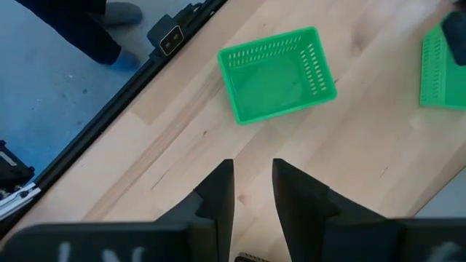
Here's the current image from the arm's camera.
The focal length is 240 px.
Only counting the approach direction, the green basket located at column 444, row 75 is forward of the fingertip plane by 28.7 centimetres.
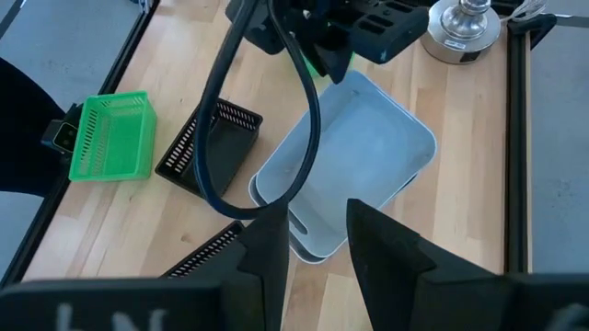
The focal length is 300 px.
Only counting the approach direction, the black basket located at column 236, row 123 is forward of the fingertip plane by 42.3 centimetres.
